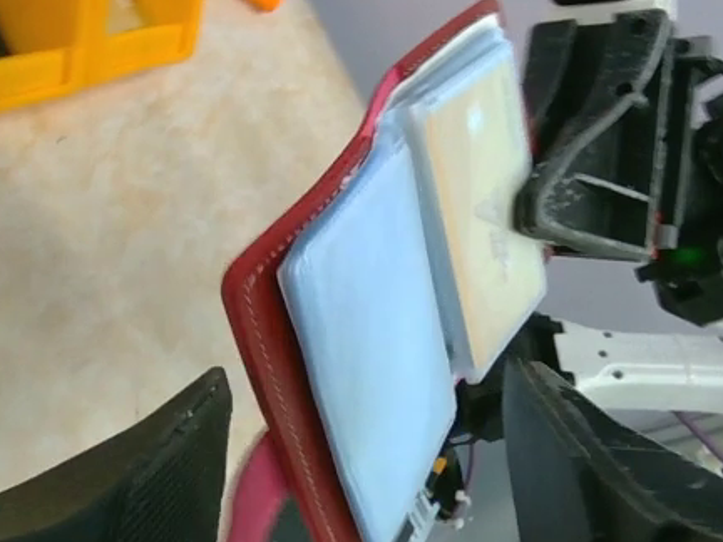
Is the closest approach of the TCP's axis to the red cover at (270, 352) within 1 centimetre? No.
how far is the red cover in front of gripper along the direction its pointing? Approximately 0.6 centimetres.
